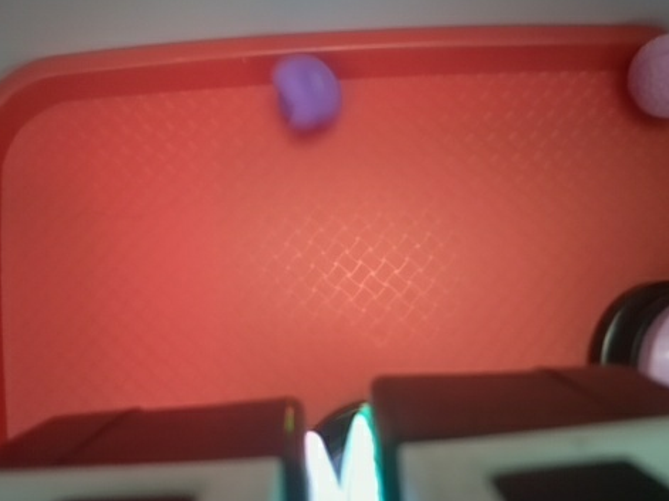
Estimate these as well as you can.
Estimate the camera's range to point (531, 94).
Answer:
around 246 mm
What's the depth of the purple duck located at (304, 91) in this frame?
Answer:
around 222 mm
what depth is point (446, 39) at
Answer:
around 236 mm
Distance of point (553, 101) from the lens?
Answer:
around 246 mm
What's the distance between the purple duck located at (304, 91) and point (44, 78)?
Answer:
around 131 mm
